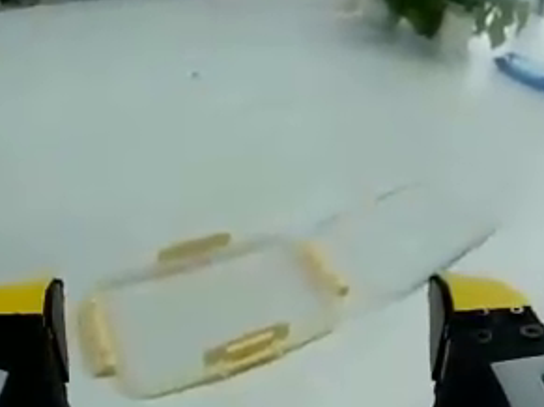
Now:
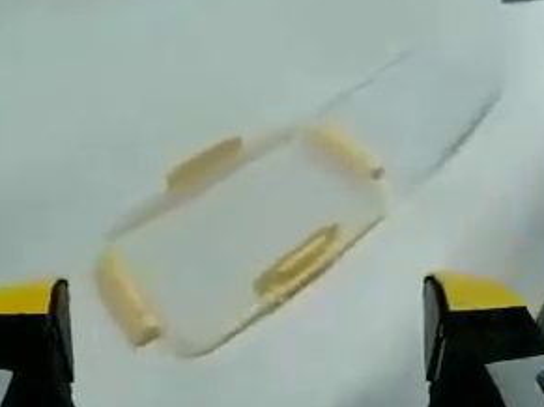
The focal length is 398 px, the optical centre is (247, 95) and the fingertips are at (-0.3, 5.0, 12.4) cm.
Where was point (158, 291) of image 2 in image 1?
[124, 340]
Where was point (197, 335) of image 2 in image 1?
[145, 382]
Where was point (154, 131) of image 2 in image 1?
[159, 210]
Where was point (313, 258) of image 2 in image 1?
[259, 348]
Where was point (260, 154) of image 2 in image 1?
[243, 252]
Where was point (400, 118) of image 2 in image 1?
[381, 245]
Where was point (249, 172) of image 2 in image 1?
[229, 266]
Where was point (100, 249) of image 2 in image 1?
[85, 294]
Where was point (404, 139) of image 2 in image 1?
[378, 265]
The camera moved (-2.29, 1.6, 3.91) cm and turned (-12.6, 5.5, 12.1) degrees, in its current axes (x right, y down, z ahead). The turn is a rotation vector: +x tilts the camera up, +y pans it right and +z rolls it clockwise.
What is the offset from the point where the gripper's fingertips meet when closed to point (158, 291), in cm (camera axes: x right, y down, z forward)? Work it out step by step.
Same point in image 1: (124, 340)
Lens distortion: too large to triangulate
Depth ≈ 21.9 cm
Right of the camera ≈ -5.5 cm
Down from the camera ≈ 12.1 cm
Offset = (right, down, depth) - fingertips = (-5.5, 12.1, 21.9) - (-0.3, 5.0, 12.4) = (-5.2, 7.1, 9.5) cm
Between the fingers? no
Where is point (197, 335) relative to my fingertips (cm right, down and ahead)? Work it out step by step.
Same point in image 1: (145, 382)
Lens distortion: too large to triangulate
Depth ≈ 19.6 cm
Right of the camera ≈ -2.9 cm
Down from the camera ≈ 13.7 cm
Offset = (right, down, depth) - fingertips = (-2.9, 13.7, 19.6) - (-0.3, 5.0, 12.4) = (-2.6, 8.7, 7.2) cm
Between the fingers? no
